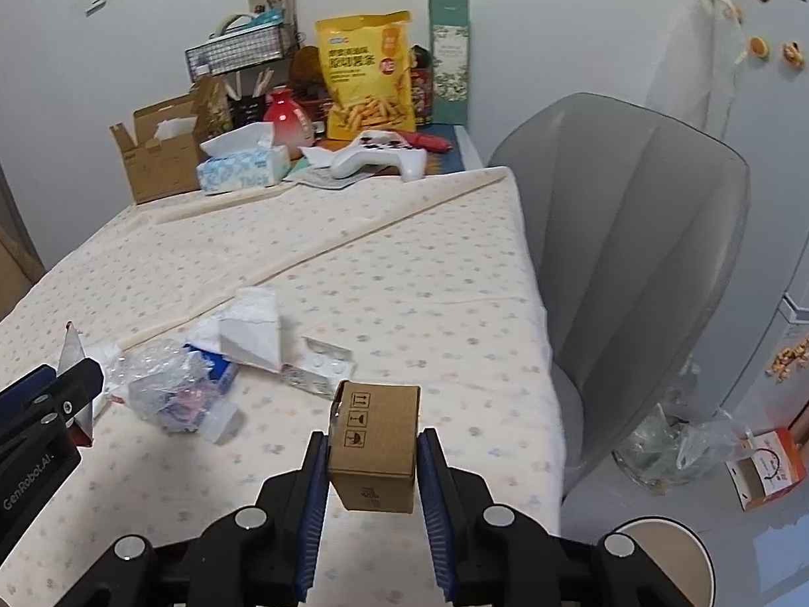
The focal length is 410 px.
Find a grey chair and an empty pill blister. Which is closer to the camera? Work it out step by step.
Grey chair: pixel (622, 253), depth ≈ 51.9 cm
Empty pill blister: pixel (321, 373), depth ≈ 31.0 cm
Depths: 31.0 < 51.9
Closer: empty pill blister
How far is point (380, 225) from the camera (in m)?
0.478
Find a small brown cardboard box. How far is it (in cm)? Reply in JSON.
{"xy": [376, 449], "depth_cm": 11.4}
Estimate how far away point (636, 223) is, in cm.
48.9
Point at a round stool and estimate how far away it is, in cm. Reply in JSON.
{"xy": [669, 558], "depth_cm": 45.7}
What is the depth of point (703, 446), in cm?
70.9
